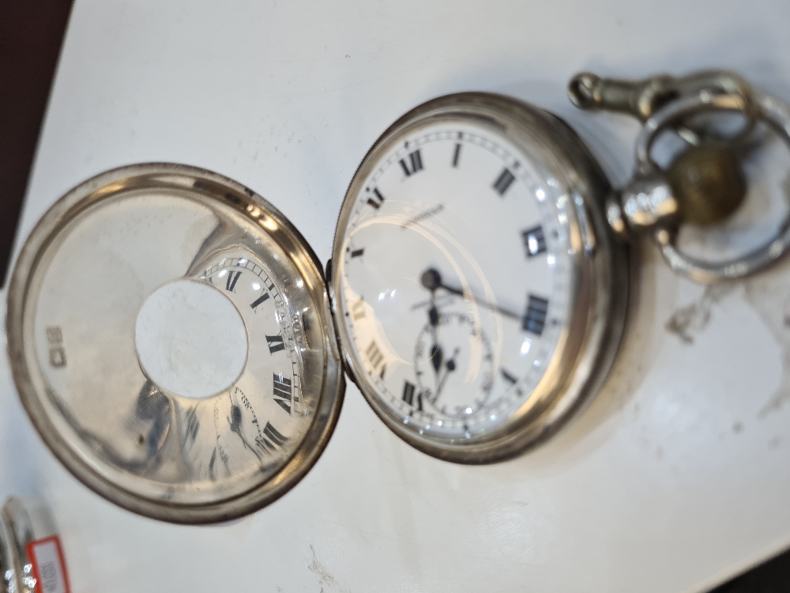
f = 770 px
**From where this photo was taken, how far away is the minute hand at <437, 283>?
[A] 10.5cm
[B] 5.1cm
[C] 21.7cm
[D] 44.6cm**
A

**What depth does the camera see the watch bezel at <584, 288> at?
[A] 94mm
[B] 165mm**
A

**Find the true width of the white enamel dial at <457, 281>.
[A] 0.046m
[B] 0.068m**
A

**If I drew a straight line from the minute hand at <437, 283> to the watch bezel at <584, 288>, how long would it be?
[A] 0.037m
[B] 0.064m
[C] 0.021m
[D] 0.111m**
C

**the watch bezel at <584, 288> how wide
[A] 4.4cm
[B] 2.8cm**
A

